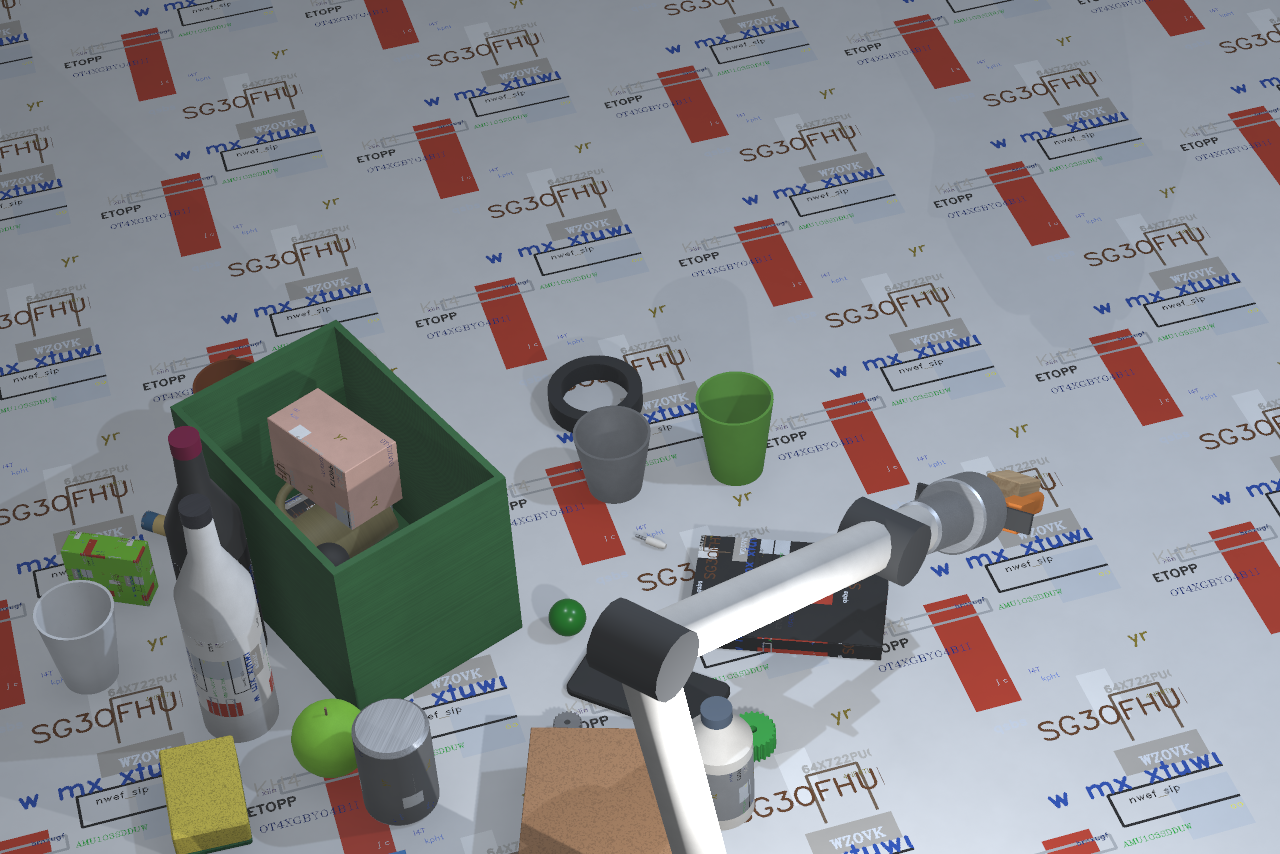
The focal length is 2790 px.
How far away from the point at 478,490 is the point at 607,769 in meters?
0.296

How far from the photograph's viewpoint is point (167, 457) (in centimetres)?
306.5

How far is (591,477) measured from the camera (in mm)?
2959

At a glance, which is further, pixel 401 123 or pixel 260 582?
pixel 401 123

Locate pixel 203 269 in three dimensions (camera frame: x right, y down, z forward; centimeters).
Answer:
(-51.4, -18.6, 328.8)

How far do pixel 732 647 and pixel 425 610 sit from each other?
31.8 centimetres

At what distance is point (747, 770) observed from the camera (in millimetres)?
2624

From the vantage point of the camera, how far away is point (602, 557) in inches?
115.27

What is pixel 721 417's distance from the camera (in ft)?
9.844

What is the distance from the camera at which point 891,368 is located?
311.3cm

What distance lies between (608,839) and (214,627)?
0.426 meters

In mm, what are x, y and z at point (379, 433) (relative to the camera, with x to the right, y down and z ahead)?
(-259, 6, 2777)

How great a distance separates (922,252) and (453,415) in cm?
59.0

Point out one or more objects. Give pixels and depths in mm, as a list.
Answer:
- box (112, 565): 2872 mm
- ball (567, 617): 2825 mm

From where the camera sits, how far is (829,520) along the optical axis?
2.951 m

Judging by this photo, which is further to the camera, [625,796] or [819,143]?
[819,143]

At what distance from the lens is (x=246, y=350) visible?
3184 mm
